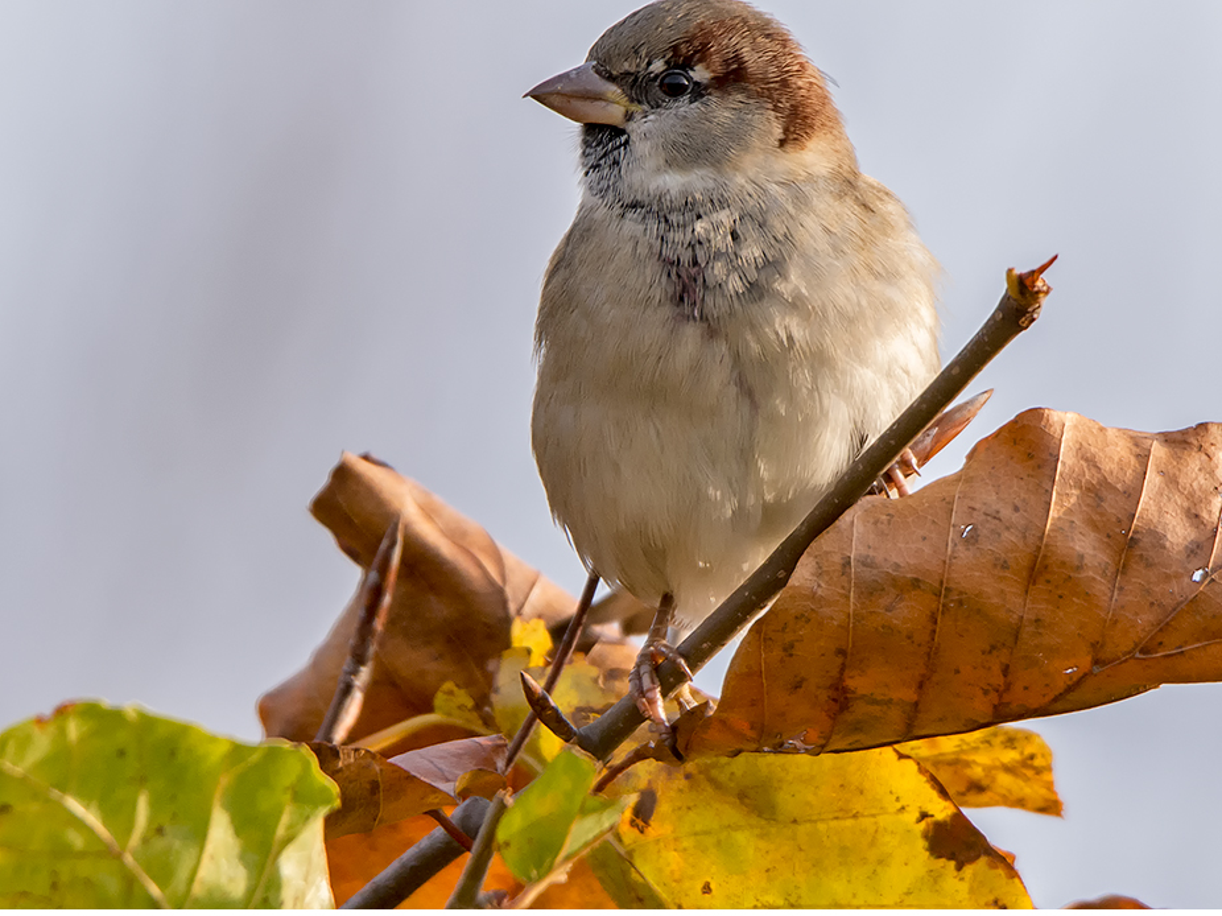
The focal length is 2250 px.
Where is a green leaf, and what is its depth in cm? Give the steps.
Location: (554, 817)
Edges: (510, 870), (597, 764)
Span in pixels = sqrt((597 - 510)^2 + (870 - 764)^2) = 137 px
True span ≈ 1.8 cm
Depth = focal length * true span / span in pixels = 2250 * 1.8 / 137 = 29.6 cm
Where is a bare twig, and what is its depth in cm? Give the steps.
Location: (833, 506)
Edges: (595, 754), (1051, 259)
Span in pixels = sqrt((1051 - 595)^2 + (754 - 259)^2) = 673 px
True span ≈ 10.7 cm
Depth = focal length * true span / span in pixels = 2250 * 10.7 / 673 = 35.8 cm
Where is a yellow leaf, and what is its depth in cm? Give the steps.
Location: (801, 837)
Edges: (620, 828), (1014, 869)
Span in pixels = sqrt((1014 - 620)^2 + (869 - 828)^2) = 396 px
True span ≈ 6.4 cm
Depth = focal length * true span / span in pixels = 2250 * 6.4 / 396 = 36.4 cm
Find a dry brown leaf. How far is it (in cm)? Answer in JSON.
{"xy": [1048, 593], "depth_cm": 35.0}
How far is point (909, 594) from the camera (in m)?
0.352
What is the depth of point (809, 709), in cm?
36.0
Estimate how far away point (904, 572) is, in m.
0.350
